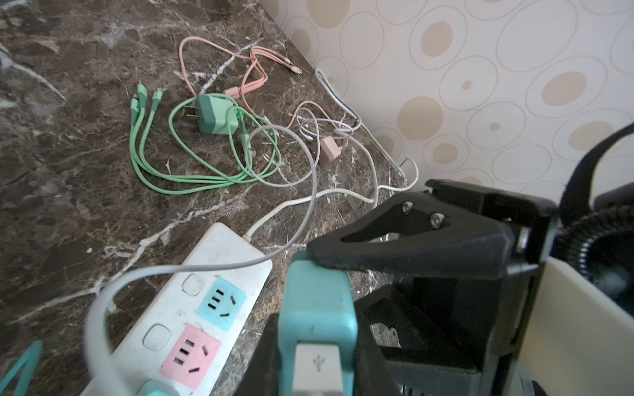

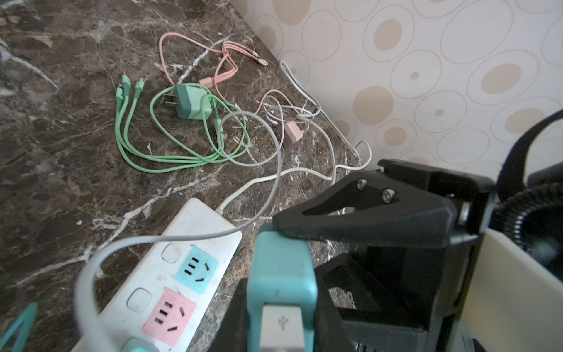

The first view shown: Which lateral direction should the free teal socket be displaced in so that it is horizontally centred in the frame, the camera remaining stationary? Right.
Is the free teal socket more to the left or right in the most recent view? Left.
